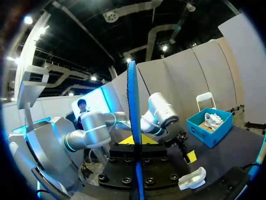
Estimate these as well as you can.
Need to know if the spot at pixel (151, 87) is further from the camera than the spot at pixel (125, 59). No
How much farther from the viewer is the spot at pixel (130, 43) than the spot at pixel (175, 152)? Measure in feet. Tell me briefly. by 10.8 ft
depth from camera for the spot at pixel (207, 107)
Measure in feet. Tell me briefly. Estimated at 5.5 ft.
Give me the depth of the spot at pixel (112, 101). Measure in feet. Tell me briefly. Somewhere near 6.8 ft.
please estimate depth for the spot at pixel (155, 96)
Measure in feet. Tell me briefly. Depth: 1.5 ft.
